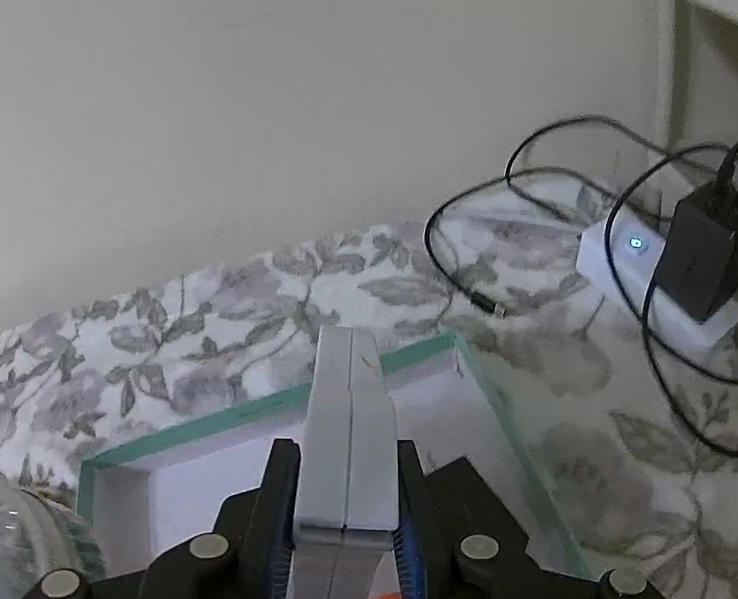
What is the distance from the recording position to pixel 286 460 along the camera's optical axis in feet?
0.353

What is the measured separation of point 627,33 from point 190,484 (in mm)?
477

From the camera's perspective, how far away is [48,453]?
0.931ft

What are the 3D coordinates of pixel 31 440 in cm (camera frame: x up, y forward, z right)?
(-10.4, 29.6, -25.2)

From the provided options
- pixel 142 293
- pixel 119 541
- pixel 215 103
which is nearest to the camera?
pixel 119 541

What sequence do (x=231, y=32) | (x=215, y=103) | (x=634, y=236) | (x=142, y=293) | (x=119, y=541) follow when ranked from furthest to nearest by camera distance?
(x=142, y=293)
(x=215, y=103)
(x=231, y=32)
(x=634, y=236)
(x=119, y=541)

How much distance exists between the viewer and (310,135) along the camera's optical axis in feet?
1.255

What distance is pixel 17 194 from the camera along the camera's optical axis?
0.362 meters

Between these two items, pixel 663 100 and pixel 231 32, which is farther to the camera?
pixel 663 100

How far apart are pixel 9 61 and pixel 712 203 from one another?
0.493 m

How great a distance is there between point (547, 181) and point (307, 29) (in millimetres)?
225

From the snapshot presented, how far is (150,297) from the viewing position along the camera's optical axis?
0.388 meters

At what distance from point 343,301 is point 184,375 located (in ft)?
0.393

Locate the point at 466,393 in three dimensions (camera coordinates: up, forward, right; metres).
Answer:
(-0.051, 0.263, 0.054)

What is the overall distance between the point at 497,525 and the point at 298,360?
6.54 inches

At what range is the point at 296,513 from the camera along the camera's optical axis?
0.296 feet

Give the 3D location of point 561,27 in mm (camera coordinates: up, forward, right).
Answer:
(224, 339, 161)

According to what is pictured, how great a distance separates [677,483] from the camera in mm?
200

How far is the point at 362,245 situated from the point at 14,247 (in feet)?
1.124

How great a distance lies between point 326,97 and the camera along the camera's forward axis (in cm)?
36.4

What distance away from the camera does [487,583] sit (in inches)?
2.78

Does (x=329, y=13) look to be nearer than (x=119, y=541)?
No
